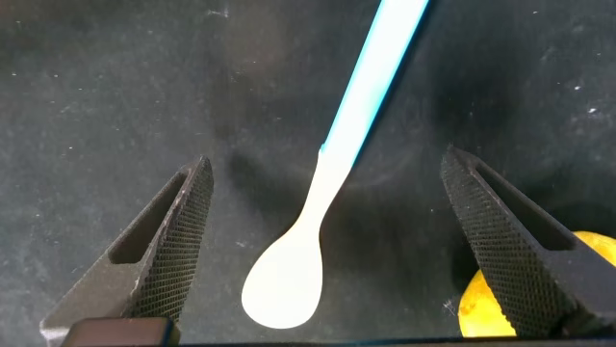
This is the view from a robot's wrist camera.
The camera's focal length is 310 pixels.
| the teal handle at column 356, row 112 ↔ the spot at column 338, row 312 distance | 11.7 centimetres. |
| the spot at column 503, row 152 ↔ the spot at column 246, row 39 distance | 11.8 centimetres. |
| the teal handle at column 356, row 112 depth estimate | 12.4 centimetres. |
| the spot at column 85, row 112/the spot at column 338, row 312 farther from lens | The spot at column 338, row 312. |
| the spot at column 260, row 188 camera distance | 14.6 centimetres. |
